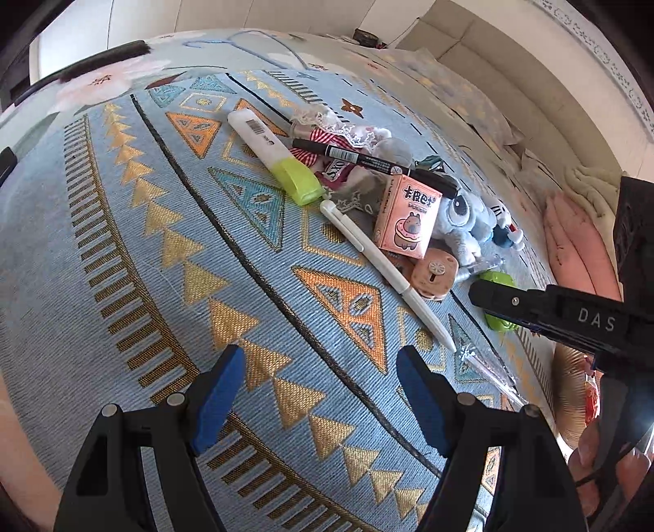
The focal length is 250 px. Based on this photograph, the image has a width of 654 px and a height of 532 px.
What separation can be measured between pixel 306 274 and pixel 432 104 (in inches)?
30.52

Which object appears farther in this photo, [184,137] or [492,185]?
[492,185]

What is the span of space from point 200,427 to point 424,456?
0.146 meters

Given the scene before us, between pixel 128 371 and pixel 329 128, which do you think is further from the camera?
pixel 329 128

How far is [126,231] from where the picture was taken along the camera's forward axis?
11.7 cm

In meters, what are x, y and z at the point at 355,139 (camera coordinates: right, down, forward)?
(0.030, -0.121, 0.189)

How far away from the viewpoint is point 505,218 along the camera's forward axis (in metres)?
0.269

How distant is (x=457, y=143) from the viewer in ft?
1.507

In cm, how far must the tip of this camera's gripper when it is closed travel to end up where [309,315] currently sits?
2.0

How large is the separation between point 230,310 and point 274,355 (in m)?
0.033

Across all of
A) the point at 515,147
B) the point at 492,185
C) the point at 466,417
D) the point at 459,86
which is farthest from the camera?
the point at 515,147

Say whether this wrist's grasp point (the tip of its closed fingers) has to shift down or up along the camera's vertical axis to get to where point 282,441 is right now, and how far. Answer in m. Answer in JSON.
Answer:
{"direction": "down", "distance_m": 0.045}

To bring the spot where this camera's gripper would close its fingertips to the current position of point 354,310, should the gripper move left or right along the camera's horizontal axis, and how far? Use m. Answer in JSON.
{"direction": "right", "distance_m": 0.021}

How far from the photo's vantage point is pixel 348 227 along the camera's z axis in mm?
170

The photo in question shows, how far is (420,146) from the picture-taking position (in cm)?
31.8

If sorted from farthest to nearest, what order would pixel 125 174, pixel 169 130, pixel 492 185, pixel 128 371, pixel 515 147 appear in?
pixel 515 147
pixel 492 185
pixel 169 130
pixel 125 174
pixel 128 371

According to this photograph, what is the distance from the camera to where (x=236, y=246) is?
14.3cm

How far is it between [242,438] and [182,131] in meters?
0.227

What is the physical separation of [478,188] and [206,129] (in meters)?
0.412

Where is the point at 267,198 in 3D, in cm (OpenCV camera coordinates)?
(-3.7, -5.9, 16.8)

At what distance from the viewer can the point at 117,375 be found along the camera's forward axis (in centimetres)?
8.7

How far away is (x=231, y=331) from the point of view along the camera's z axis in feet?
0.398

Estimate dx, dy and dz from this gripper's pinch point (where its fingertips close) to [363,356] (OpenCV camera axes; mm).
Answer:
(26, 9, 12)

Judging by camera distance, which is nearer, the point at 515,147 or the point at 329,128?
the point at 329,128

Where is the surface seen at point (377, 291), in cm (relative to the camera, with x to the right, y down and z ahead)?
(3.9, 0.7, 16.7)

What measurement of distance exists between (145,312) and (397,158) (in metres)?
0.215

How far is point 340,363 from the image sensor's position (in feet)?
0.447
